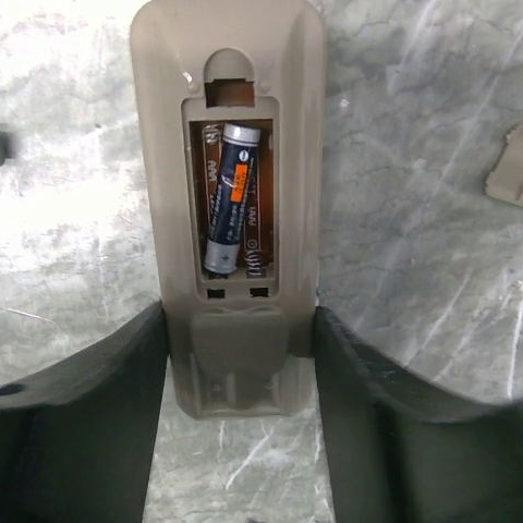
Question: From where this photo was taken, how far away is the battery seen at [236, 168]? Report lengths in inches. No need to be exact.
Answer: 4 inches

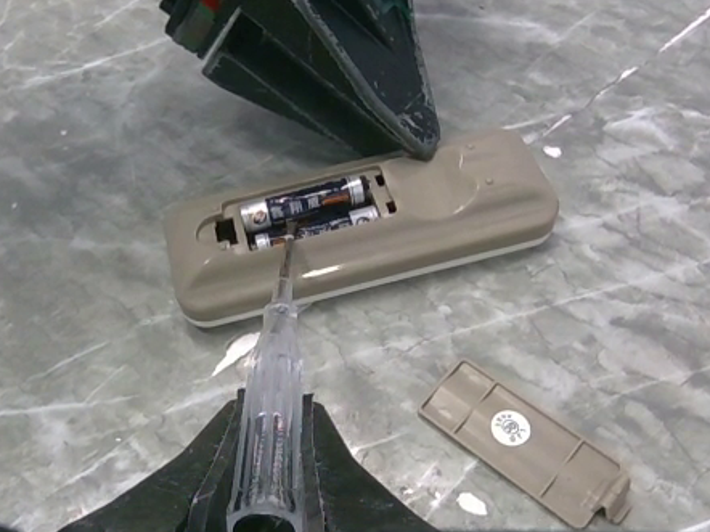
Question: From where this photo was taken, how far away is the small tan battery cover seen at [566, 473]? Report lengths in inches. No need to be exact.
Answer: 7 inches

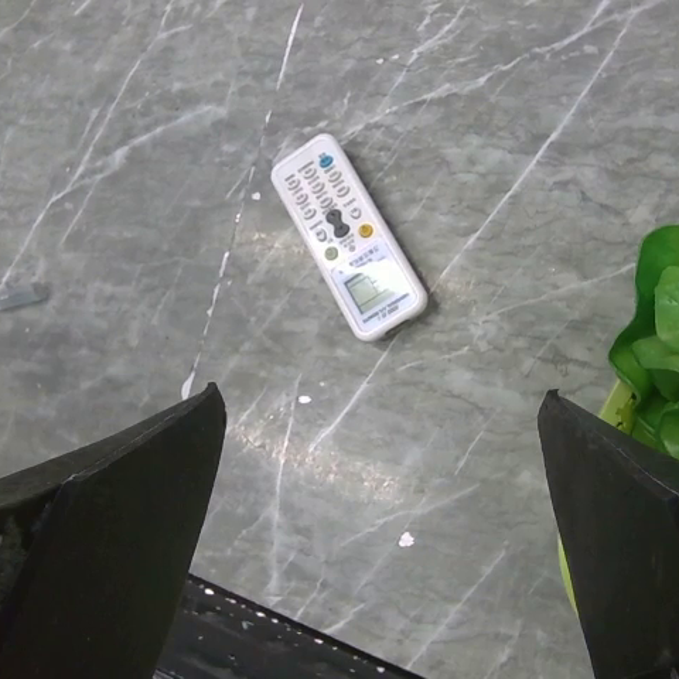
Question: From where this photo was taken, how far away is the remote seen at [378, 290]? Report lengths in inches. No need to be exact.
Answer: 13 inches

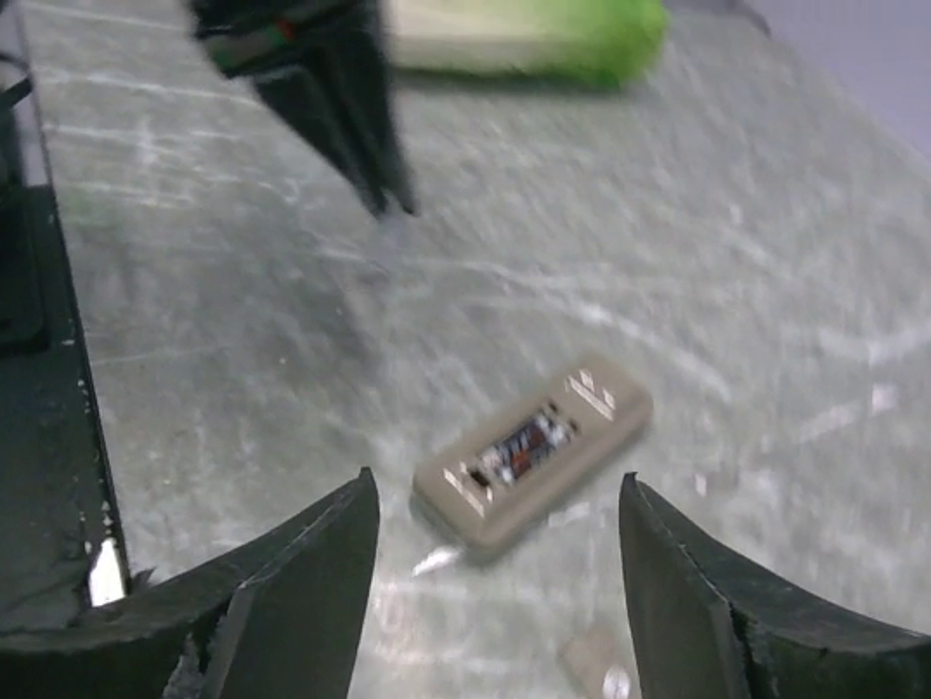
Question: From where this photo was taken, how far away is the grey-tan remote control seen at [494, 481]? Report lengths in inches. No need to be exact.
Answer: 12 inches

